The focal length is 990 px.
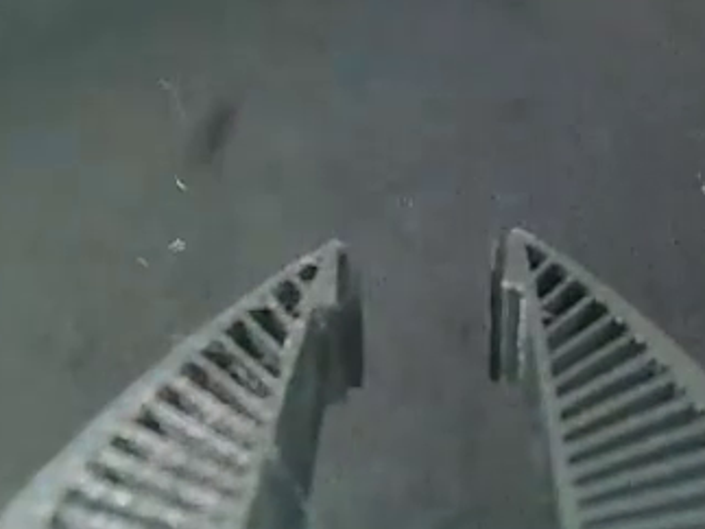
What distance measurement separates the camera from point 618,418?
0.104 m

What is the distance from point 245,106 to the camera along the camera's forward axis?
0.994 feet

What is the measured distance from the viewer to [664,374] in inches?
4.22

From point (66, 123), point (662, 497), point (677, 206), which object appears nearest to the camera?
point (662, 497)

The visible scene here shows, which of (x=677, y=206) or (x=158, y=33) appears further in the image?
(x=158, y=33)

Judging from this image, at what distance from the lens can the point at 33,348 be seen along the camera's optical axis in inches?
11.64

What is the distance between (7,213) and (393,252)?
0.444 feet

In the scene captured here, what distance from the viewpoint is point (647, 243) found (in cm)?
23.2

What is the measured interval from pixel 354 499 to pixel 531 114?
0.352 ft

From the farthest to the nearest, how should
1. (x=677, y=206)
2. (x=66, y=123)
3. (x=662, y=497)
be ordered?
(x=66, y=123), (x=677, y=206), (x=662, y=497)

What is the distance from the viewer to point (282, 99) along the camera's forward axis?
298 millimetres

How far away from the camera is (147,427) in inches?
4.27

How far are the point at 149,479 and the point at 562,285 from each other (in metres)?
0.054

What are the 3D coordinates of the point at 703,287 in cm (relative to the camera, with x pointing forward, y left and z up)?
(22.3, -8.0, -0.6)

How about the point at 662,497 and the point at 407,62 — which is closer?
the point at 662,497

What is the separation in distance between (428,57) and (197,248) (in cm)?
8.6

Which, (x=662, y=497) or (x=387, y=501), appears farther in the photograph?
(x=387, y=501)

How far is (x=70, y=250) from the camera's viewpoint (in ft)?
1.003

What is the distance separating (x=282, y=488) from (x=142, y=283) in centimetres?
19.3

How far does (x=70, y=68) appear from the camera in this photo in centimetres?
34.2

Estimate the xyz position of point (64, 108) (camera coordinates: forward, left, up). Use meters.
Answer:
(0.335, 0.095, 0.052)

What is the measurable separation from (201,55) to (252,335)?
21.7 centimetres

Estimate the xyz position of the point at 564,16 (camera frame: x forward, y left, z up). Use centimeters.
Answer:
(26.9, -5.9, 7.0)
